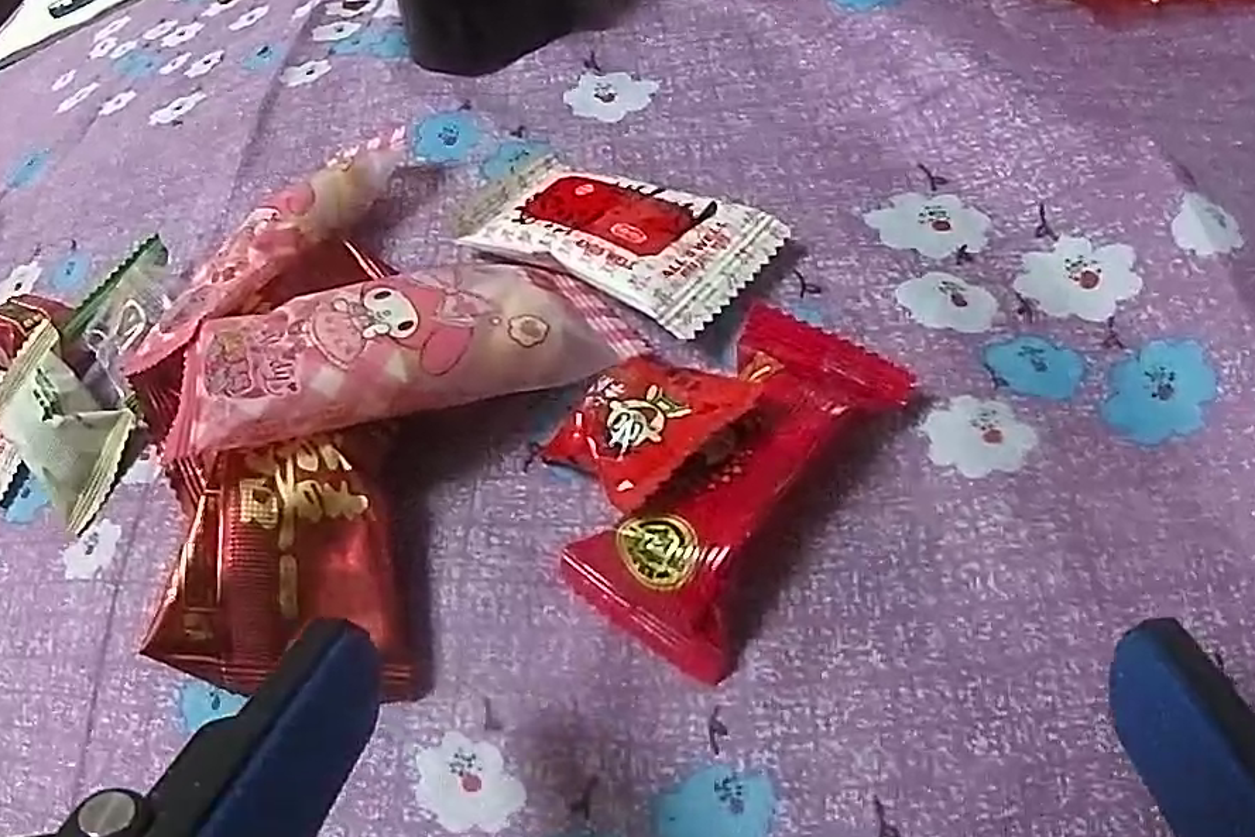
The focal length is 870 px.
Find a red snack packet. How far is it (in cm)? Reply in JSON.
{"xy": [662, 569], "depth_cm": 13.7}
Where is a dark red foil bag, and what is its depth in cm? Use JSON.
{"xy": [285, 544], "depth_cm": 13.8}
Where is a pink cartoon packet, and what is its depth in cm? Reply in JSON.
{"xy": [451, 333], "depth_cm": 15.9}
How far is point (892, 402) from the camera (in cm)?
16.0
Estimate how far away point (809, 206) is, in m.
0.208
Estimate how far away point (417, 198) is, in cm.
22.7
